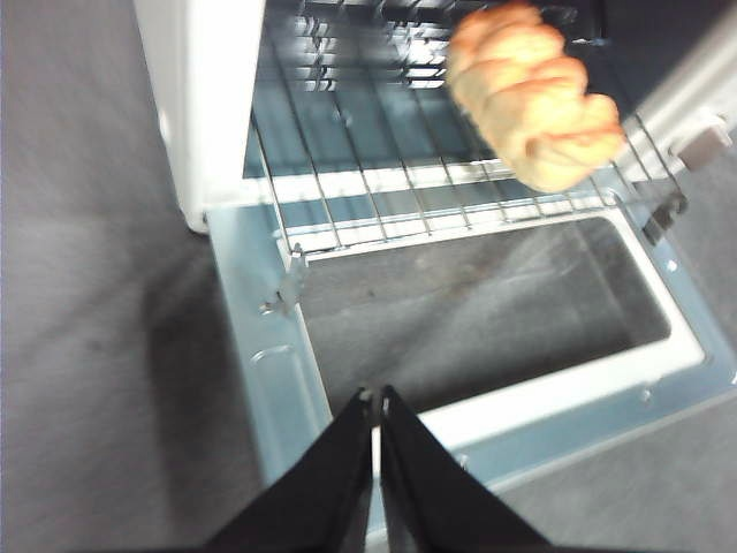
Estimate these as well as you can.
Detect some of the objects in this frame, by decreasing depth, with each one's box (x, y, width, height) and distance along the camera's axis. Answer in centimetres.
1. white toaster oven: [136, 0, 601, 490]; 28.3 cm
2. bread loaf: [446, 0, 178, 192]; 26.1 cm

